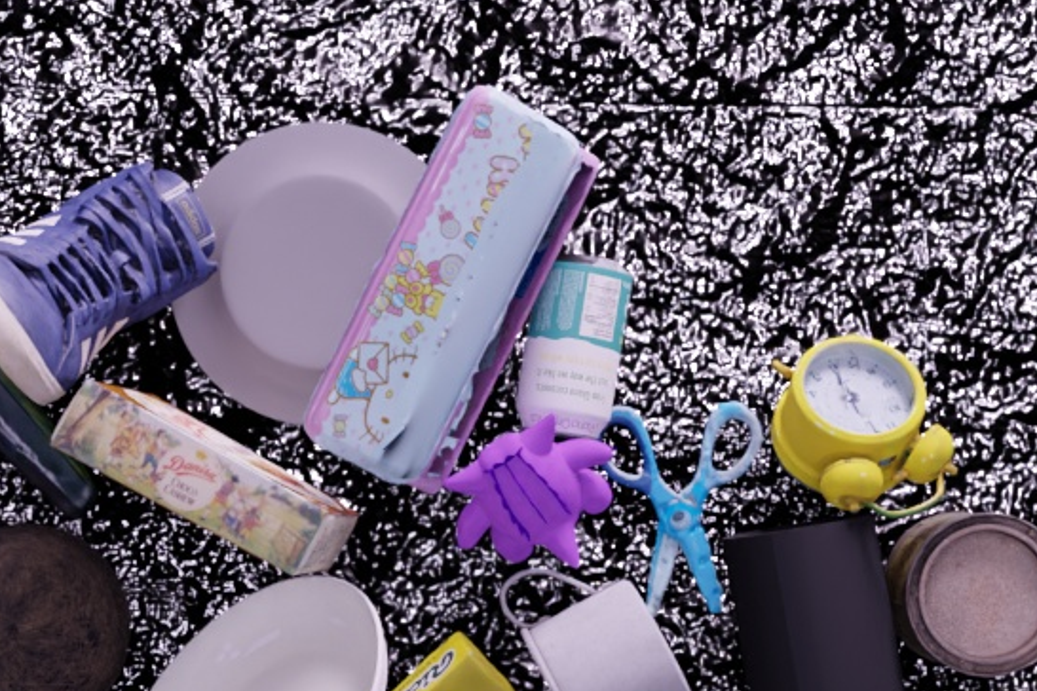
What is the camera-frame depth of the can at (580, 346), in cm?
99.4
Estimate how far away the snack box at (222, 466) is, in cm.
95.4
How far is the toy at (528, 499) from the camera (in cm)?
97.1
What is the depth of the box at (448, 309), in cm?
96.5
